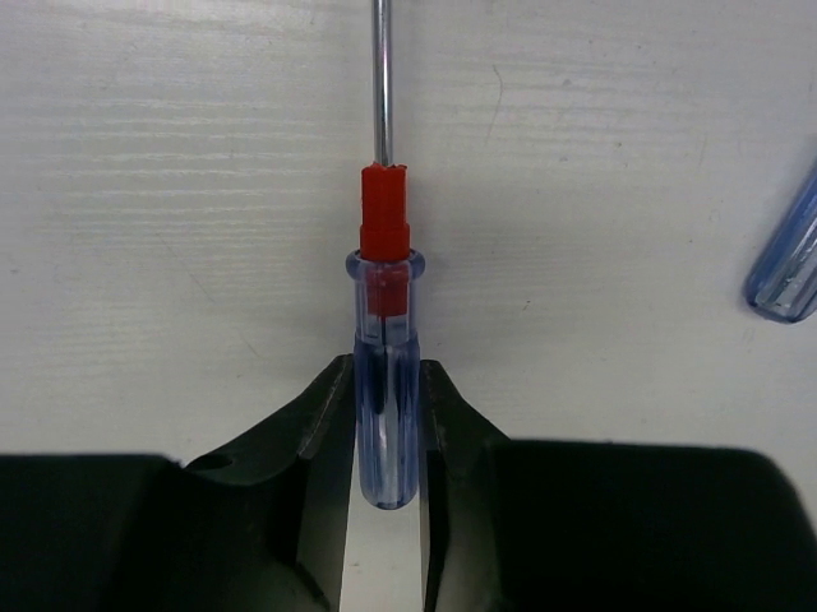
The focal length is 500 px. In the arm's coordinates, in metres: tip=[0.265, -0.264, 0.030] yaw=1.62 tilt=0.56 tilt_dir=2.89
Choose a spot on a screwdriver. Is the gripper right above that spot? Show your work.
Screwdriver: at (384, 288)
Spot straight below the gripper: (385, 370)
Gap right in the image: about -0.002 m
Gap up in the image: about 0.029 m
Image right, in the arm's axes = (cos(yaw), sin(yaw)) = (cos(1.62), sin(1.62)) = (-0.049, 0.999)
Image up, in the arm's axes = (-sin(yaw), cos(yaw)) = (-0.999, -0.049)
Move = gap right * image right + gap up * image up = -0.002 * (-0.049, 0.999) + 0.029 * (-0.999, -0.049) = (-0.029, -0.003) m
Goal = tip + move = (0.265, -0.264) + (-0.029, -0.003) = (0.236, -0.267) m
Length of the move = sqrt((-0.029)^2 + (-0.003)^2) = 0.029 m
Lined up (within 0.02 m)? 0.029 >= 0.02, so no
